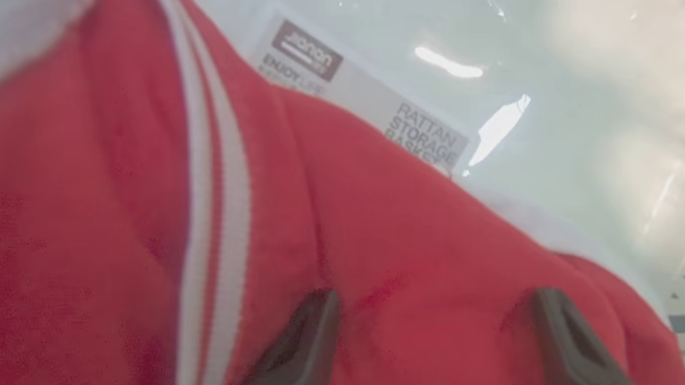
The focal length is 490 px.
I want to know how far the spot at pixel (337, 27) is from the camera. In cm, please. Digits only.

15.7

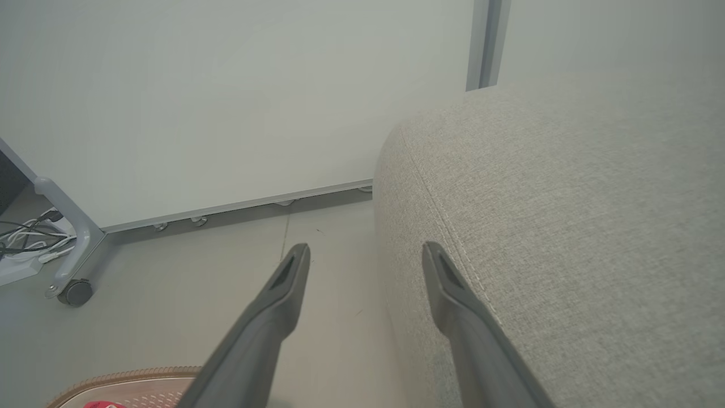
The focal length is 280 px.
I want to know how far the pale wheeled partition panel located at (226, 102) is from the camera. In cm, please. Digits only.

54.4

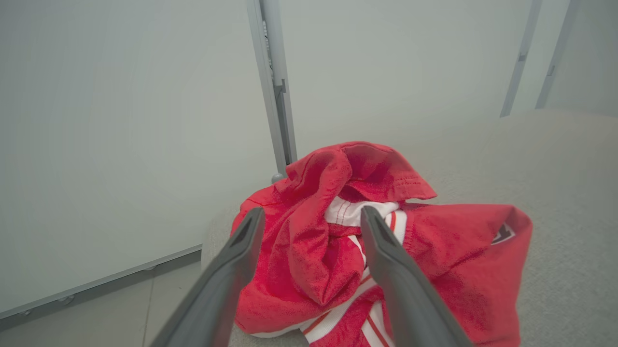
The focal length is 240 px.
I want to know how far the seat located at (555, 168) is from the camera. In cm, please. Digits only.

36.1

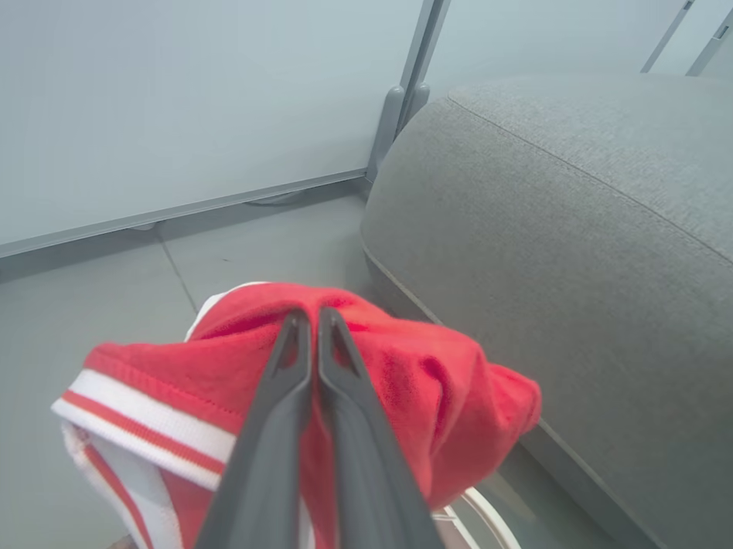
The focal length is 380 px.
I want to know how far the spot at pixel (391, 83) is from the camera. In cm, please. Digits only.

72.2

